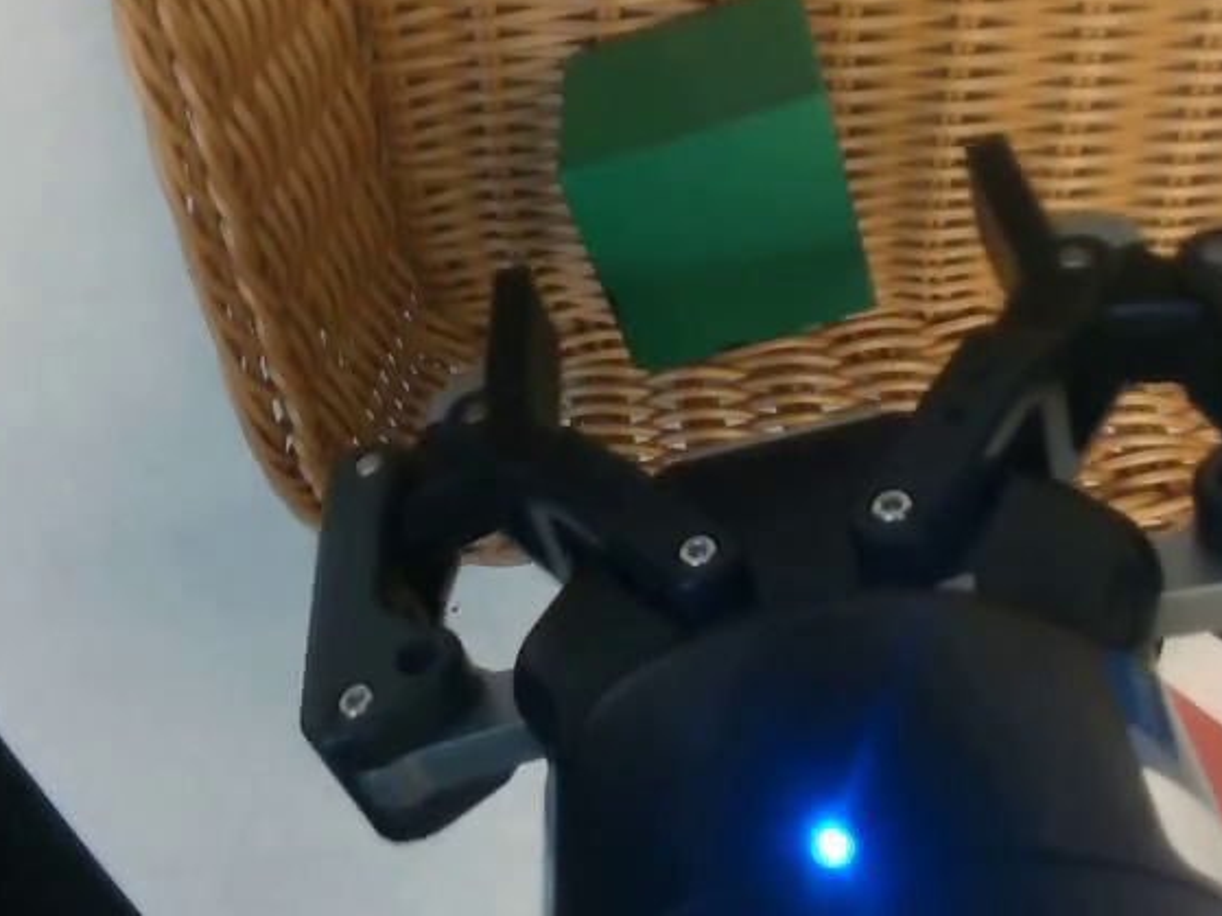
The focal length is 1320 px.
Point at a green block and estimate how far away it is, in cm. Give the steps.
Pixel: (705, 184)
Edges: (662, 24), (752, 342)
Apparent size = √((752 - 662)² + (342 - 24)²) = 330 px
Physical size ≈ 6.8 cm
Distance from the camera = focal length · physical size / apparent size = 1320 · 6.8 / 330 = 27.2 cm
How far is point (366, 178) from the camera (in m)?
0.298
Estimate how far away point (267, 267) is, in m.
0.270
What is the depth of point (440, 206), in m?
0.313
